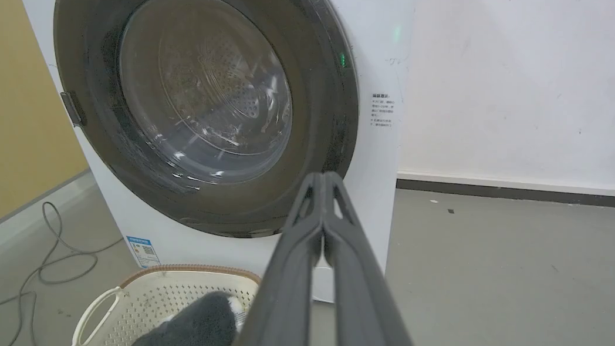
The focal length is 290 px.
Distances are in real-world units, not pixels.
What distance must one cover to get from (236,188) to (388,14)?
14.01 inches

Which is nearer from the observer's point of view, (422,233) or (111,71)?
(111,71)

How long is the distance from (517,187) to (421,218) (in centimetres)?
34.3

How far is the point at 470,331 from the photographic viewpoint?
1.914 feet

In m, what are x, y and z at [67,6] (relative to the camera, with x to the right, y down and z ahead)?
(-0.338, -0.235, 0.392)

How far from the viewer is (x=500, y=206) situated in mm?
914

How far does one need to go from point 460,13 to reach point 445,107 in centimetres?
24.9

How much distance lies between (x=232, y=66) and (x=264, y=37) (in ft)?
0.359

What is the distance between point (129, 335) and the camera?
0.551m

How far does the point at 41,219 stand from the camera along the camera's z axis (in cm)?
100.5

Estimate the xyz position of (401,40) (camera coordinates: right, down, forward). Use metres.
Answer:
(0.113, -0.160, 0.336)

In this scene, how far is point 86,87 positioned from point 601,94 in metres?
1.175

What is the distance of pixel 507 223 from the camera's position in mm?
842

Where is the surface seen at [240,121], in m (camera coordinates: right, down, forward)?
(-0.116, -0.088, 0.500)

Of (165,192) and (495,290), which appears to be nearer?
(165,192)

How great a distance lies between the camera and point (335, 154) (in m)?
0.389

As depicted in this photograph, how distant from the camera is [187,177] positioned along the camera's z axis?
534mm

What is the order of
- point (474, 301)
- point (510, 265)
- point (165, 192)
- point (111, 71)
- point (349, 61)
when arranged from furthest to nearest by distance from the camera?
point (510, 265) > point (474, 301) > point (165, 192) > point (111, 71) > point (349, 61)

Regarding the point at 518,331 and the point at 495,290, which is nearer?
the point at 518,331

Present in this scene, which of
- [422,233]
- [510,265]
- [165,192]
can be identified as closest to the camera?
[165,192]

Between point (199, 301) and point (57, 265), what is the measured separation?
1.908ft

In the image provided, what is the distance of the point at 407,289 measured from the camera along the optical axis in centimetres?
68.4

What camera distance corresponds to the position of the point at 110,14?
39.9 centimetres
